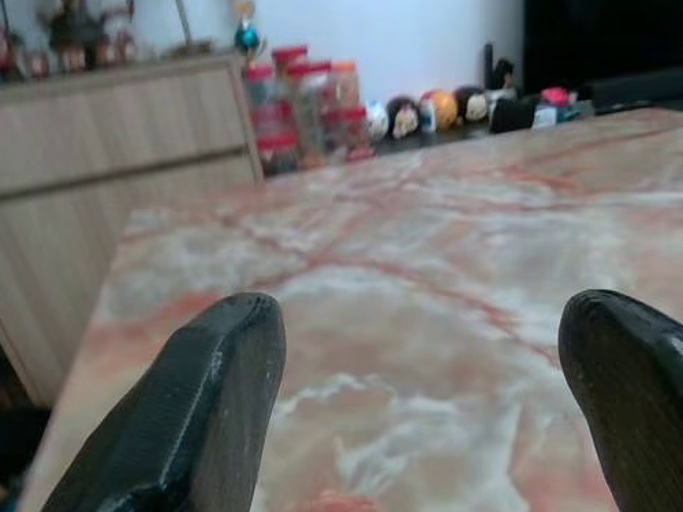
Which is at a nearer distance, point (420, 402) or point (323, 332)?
point (420, 402)

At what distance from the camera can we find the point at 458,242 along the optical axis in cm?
52.1

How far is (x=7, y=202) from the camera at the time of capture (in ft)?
3.247

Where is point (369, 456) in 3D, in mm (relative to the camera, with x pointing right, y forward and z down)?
(15, 288, 106)

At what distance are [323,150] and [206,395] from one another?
1310mm

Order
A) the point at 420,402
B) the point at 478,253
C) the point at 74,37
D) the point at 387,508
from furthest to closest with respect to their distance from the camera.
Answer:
the point at 74,37
the point at 478,253
the point at 420,402
the point at 387,508

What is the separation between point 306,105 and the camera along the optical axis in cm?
131.9

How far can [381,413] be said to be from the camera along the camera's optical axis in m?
0.317

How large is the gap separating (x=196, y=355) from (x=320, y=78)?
1.303m

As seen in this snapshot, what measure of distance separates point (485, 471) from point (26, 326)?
1.049 metres

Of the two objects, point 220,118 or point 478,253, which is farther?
point 220,118

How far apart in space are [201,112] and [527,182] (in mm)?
607

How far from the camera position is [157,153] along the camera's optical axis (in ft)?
3.316

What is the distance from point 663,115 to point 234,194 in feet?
2.281

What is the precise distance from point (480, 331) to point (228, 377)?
32.9cm

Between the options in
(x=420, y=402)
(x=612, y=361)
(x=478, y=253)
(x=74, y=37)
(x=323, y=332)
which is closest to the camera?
(x=612, y=361)

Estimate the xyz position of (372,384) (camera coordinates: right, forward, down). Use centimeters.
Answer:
(1.9, 34.4, 8.1)

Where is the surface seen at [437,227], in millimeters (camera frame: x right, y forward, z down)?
(98, 560, -29)

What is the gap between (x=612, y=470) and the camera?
0.082 meters

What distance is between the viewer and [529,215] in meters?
0.556

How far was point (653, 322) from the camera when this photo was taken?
0.258 feet

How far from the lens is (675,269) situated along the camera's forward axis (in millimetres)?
417

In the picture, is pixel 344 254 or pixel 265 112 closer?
pixel 344 254
